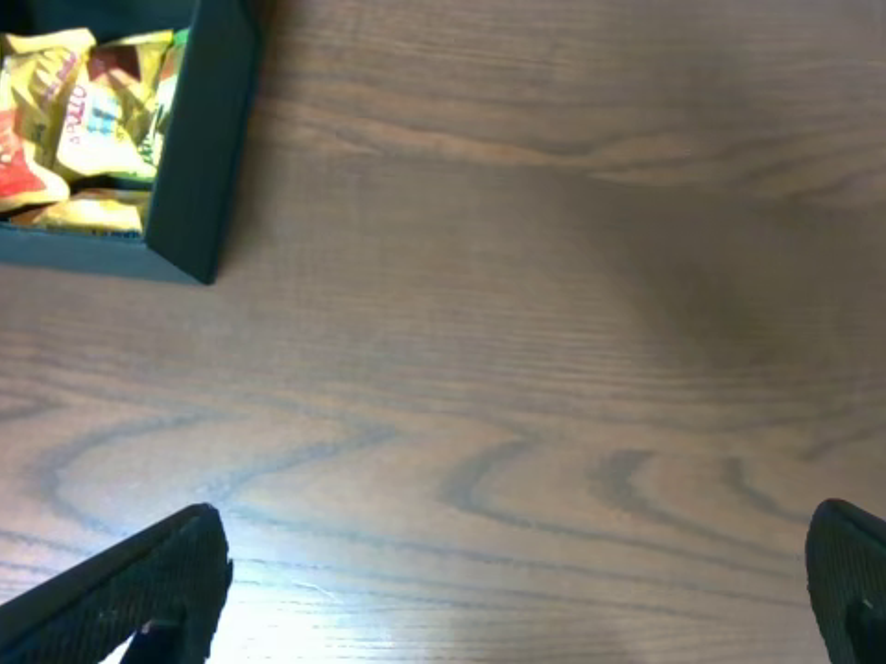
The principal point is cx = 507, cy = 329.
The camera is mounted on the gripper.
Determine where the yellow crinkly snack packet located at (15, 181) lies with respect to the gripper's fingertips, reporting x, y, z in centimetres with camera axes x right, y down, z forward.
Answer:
(-27.6, -11.8, 23.8)
